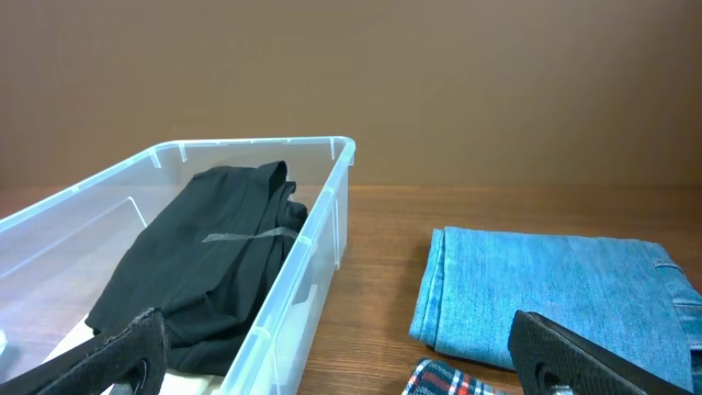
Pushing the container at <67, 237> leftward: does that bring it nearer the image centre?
no
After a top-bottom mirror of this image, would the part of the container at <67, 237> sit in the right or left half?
left
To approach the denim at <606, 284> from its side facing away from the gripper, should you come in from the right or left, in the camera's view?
right
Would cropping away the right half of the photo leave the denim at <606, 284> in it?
no
